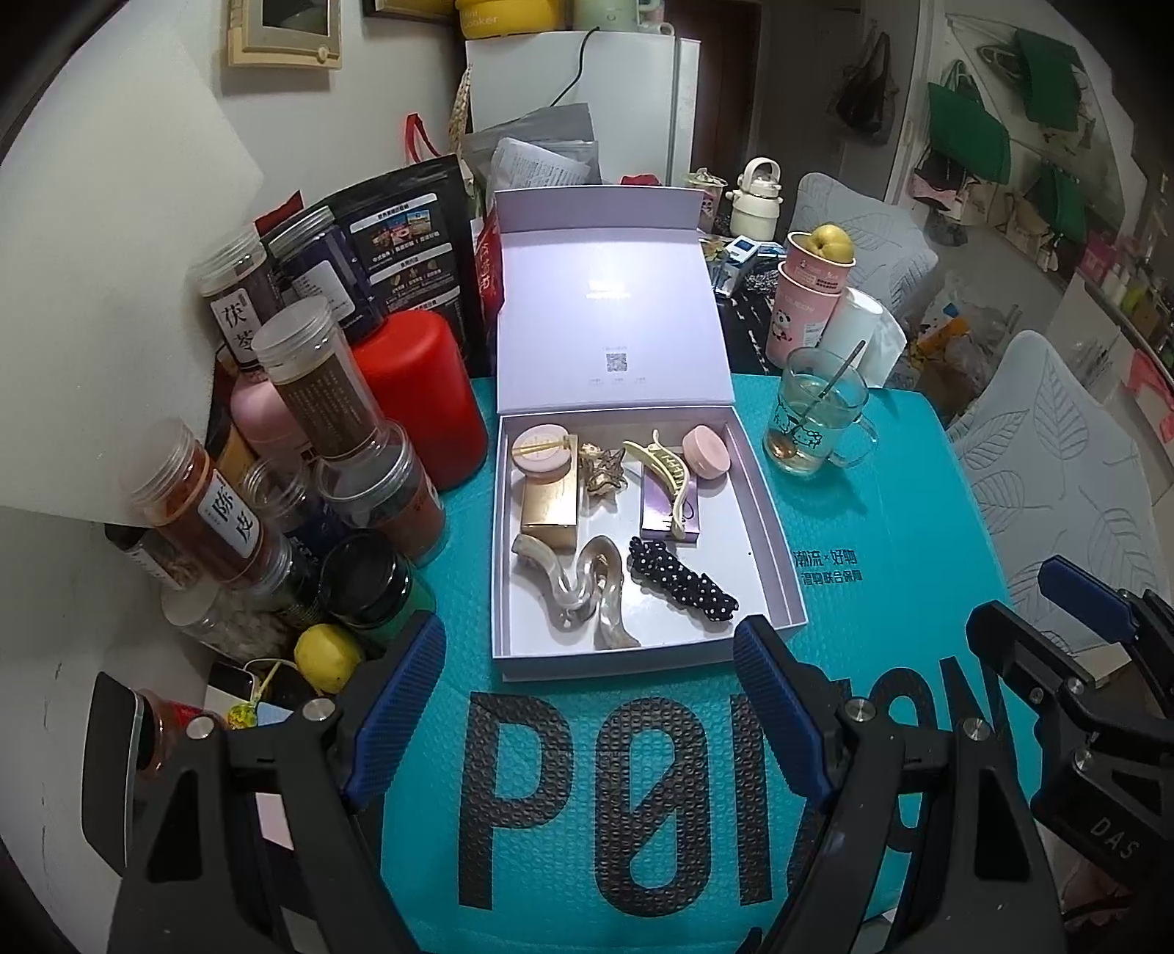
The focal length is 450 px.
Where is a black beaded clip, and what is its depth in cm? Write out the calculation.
Position in the image: (654, 564)
Edges: (628, 549), (736, 609)
Size in pixels = sqrt((736 - 628)^2 + (609 - 549)^2) = 124 px
True size ≈ 9.8 cm
Distance = focal length * true size / size in pixels = 450 * 9.8 / 124 = 35.6 cm
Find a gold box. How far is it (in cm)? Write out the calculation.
Position in the image: (548, 505)
Edges: (523, 489), (578, 493)
Size in pixels = sqrt((578 - 523)^2 + (493 - 489)^2) = 55 px
True size ≈ 4.5 cm
Distance = focal length * true size / size in pixels = 450 * 4.5 / 55 = 36.8 cm
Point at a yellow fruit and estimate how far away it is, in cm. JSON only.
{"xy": [829, 240], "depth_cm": 38.0}
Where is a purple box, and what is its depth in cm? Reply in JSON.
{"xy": [654, 498], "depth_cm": 39.0}
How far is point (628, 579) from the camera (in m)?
0.363
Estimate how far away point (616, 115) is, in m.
0.730
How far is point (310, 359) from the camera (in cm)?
22.5
